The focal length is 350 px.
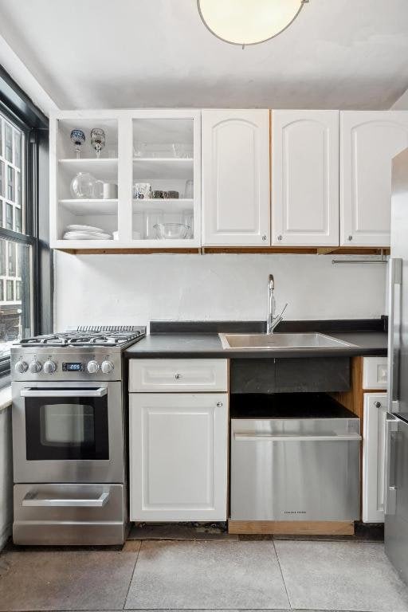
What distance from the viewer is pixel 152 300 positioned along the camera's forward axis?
2326mm

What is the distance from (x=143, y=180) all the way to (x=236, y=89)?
30.5 inches

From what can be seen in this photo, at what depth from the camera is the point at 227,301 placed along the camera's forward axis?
2.33 metres

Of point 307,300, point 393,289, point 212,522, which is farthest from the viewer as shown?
point 307,300

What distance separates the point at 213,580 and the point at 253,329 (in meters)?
1.34

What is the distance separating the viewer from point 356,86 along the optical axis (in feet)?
6.55

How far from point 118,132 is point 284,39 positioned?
98cm

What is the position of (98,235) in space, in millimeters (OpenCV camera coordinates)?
(-613, -409, 2012)

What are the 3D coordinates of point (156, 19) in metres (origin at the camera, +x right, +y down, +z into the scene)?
(-0.21, -1.27, 1.54)

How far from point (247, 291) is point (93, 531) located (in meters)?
1.58

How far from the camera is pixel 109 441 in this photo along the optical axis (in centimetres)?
164

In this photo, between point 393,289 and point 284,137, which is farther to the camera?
point 284,137

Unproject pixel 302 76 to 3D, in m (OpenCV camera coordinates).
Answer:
(0.54, -1.26, 1.91)

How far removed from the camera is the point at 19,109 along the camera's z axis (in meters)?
2.04

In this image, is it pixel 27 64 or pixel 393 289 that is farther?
pixel 27 64

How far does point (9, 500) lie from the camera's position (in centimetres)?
168

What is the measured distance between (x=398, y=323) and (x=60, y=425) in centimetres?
159

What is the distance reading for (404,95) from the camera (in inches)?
80.9

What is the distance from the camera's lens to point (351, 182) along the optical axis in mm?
1963

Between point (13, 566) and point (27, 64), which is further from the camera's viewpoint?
point (27, 64)

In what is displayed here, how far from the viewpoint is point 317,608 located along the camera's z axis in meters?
1.32

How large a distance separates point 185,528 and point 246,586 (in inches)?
16.7

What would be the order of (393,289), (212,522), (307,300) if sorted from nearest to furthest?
(393,289)
(212,522)
(307,300)
